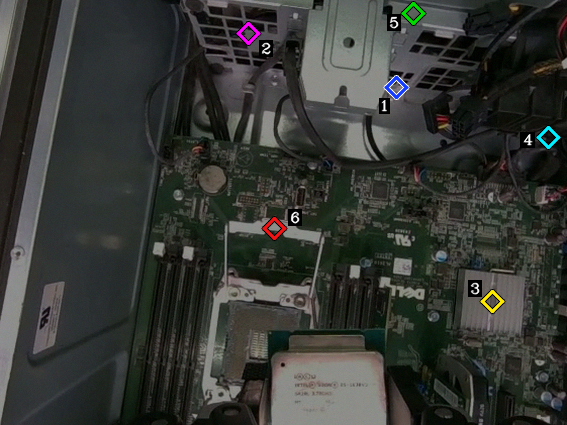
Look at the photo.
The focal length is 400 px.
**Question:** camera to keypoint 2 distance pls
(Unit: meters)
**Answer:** 0.258 m

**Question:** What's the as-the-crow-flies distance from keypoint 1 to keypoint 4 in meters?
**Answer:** 0.112 m

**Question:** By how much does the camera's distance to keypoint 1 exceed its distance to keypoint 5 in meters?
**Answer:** 0.085 m

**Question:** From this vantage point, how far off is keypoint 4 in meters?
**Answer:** 0.273 m

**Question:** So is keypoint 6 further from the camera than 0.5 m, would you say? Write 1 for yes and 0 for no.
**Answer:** 0

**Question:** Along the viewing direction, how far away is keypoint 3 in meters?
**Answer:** 0.275 m

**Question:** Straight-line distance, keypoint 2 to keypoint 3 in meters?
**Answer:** 0.247 m

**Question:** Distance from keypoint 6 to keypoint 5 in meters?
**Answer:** 0.164 m

